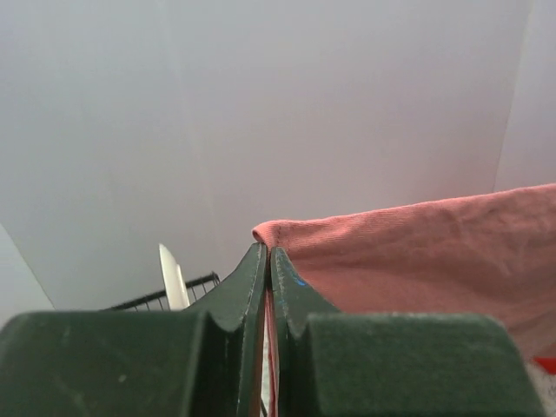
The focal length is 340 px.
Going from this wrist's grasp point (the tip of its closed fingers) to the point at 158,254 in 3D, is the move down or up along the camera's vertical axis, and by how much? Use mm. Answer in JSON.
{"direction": "down", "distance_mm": 78}

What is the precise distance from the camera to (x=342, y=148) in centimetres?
80.1

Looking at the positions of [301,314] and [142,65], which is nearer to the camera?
[301,314]

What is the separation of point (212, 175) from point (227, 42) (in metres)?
0.261

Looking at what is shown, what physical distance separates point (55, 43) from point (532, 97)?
40.91 inches

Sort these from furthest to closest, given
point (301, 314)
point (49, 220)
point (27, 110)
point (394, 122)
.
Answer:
1. point (394, 122)
2. point (49, 220)
3. point (27, 110)
4. point (301, 314)

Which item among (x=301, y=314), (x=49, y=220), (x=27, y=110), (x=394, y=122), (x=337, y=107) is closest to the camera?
(x=301, y=314)

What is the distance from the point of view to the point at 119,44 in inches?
22.93

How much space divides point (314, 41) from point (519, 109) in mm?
592

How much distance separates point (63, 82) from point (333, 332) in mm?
698

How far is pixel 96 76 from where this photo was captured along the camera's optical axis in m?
0.591

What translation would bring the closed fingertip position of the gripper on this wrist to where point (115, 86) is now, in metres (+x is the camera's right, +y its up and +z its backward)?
(-0.278, 0.243, -0.458)

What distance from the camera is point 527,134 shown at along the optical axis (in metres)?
0.867

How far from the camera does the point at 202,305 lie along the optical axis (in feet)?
0.270

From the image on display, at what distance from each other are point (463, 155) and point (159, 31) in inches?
31.89

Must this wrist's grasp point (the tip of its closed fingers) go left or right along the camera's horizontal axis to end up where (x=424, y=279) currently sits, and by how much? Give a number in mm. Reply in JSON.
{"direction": "right", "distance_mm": 89}

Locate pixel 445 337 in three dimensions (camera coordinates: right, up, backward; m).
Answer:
(0.017, -0.012, -0.032)

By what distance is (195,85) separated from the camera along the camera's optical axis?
0.647 meters

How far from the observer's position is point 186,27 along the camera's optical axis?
60.1 centimetres

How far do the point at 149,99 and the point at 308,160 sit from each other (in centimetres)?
36.0

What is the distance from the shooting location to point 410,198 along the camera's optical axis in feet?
3.047

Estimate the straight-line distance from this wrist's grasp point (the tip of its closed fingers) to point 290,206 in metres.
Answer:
0.673

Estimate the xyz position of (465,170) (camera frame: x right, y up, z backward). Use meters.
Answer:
(0.544, 0.115, -0.948)

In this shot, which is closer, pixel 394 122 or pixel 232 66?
pixel 232 66

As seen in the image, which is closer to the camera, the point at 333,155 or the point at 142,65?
the point at 142,65

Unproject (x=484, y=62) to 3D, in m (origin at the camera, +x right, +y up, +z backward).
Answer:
(0.513, 0.360, -0.810)

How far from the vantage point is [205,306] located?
0.082m
